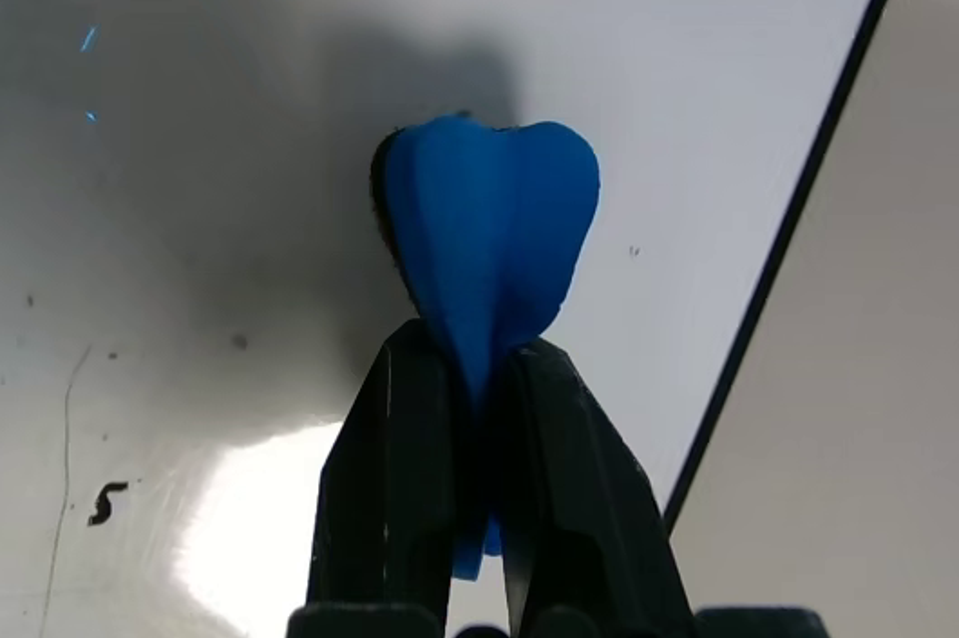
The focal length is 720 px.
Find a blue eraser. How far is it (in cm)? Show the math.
Position in the image: (489, 217)
Opposite edges: (490, 129), (490, 384)
Apparent size = 384 - 129 = 255 px
True size ≈ 3.9 cm
Distance = focal length × true size / apparent size = 720 × 3.9 / 255 = 11.0 cm
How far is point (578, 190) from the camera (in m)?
0.115
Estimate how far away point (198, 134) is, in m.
0.116
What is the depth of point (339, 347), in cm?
14.2
